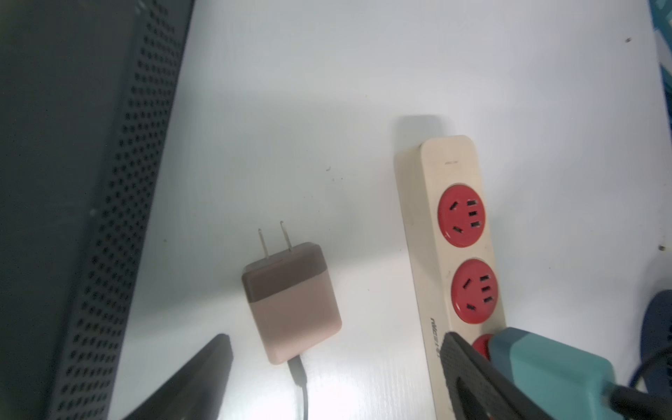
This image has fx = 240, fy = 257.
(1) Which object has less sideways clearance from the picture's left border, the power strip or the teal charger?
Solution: The power strip.
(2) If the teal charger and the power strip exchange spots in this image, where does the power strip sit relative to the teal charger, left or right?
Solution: Right.
